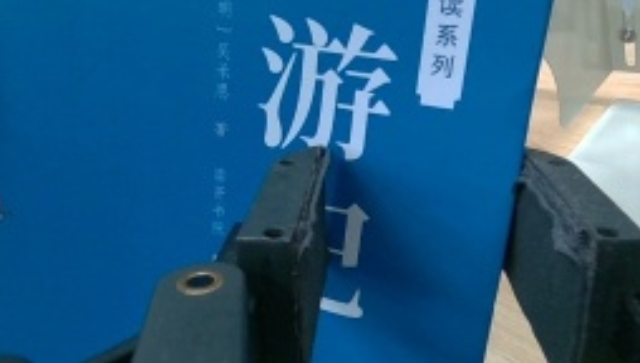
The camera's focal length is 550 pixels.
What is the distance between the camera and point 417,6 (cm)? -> That's 8.7 cm.
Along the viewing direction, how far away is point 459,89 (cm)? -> The depth is 8.8 cm.
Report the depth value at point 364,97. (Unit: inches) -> Approximately 3.7 in.
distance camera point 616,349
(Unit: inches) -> I'd estimate 2.8 in.
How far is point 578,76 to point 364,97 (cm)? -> Straight line: 27.3 cm.
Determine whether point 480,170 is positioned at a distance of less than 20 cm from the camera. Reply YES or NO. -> YES
